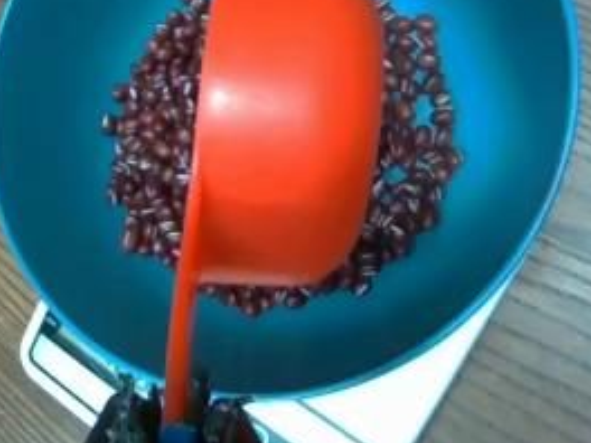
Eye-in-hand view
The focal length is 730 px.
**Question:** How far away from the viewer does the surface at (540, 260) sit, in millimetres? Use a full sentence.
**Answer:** The distance from the camera to the surface at (540, 260) is 270 millimetres.

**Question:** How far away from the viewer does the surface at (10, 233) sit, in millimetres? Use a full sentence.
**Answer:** The distance from the camera to the surface at (10, 233) is 208 millimetres.

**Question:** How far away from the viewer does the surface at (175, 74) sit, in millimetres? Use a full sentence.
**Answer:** The distance from the camera to the surface at (175, 74) is 253 millimetres.

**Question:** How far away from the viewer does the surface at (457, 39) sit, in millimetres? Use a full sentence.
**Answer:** The distance from the camera to the surface at (457, 39) is 235 millimetres.

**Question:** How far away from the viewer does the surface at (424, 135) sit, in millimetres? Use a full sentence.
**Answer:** The distance from the camera to the surface at (424, 135) is 238 millimetres.

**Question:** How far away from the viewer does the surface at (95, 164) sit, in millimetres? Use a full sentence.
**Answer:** The distance from the camera to the surface at (95, 164) is 249 millimetres.

